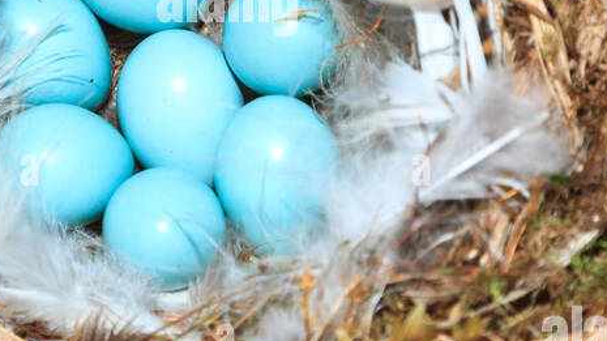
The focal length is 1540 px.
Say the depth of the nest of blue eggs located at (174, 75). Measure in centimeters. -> ~17.7 cm.
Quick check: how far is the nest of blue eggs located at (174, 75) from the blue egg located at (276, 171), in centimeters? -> ~1.9 cm.
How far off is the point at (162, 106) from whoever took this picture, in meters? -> ~0.177 m.
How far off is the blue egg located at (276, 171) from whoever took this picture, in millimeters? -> ~166 mm.
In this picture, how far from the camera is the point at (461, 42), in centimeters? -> ~16.3 cm.
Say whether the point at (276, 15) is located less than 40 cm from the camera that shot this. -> Yes.
